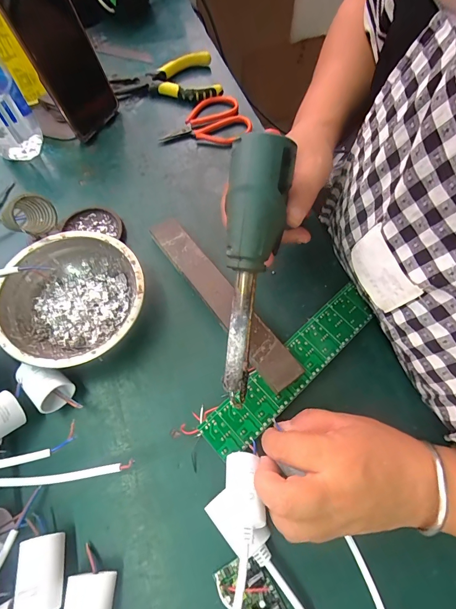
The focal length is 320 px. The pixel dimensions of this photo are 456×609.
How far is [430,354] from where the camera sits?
214mm

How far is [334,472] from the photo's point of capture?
0.206m

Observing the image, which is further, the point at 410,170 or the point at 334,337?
the point at 334,337

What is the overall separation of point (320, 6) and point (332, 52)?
24.30 inches

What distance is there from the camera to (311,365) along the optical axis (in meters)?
0.287

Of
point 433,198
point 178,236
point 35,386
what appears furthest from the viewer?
point 178,236

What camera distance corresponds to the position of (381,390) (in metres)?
0.295

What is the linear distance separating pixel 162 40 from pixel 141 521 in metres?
0.575

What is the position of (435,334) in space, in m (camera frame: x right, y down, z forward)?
(0.134, 0.019, 0.208)

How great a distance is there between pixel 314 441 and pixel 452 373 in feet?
0.322

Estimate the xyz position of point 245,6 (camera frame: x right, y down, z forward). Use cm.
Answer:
(3.9, -65.0, 70.9)

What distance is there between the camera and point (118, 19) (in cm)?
43.8

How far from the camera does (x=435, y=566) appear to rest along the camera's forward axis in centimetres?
24.5

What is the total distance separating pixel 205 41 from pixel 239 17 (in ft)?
1.305

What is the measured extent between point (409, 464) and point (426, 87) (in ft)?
0.780

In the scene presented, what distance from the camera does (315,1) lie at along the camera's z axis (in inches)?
28.22

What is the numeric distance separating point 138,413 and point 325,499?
0.536 ft

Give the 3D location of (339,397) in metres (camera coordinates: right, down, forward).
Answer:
(0.102, 0.085, 0.294)

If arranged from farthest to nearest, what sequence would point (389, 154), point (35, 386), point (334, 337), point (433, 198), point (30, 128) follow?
point (30, 128) → point (334, 337) → point (35, 386) → point (389, 154) → point (433, 198)

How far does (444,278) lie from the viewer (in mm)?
195

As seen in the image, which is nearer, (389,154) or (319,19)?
(389,154)

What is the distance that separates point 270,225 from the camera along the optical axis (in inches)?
8.26

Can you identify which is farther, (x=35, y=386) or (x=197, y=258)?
(x=197, y=258)
